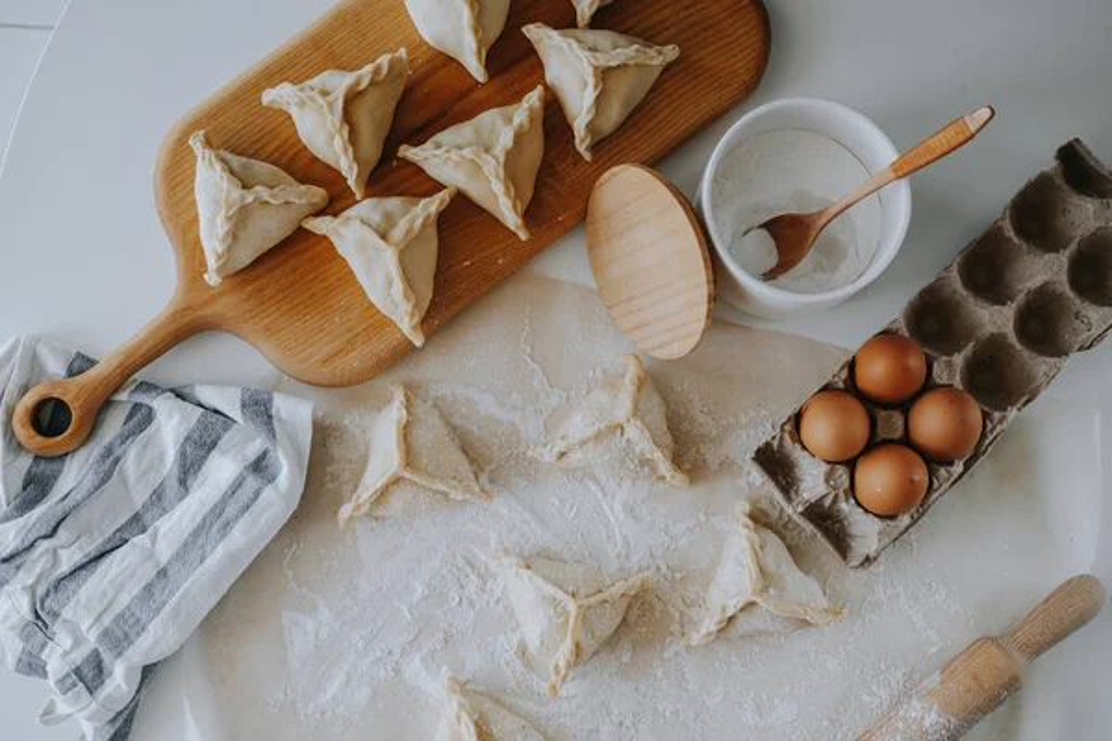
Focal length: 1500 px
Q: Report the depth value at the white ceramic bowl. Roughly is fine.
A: ~870 mm
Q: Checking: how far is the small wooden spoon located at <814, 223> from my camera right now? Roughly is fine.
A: ~848 mm
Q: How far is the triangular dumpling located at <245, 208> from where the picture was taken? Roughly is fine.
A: ~859 mm
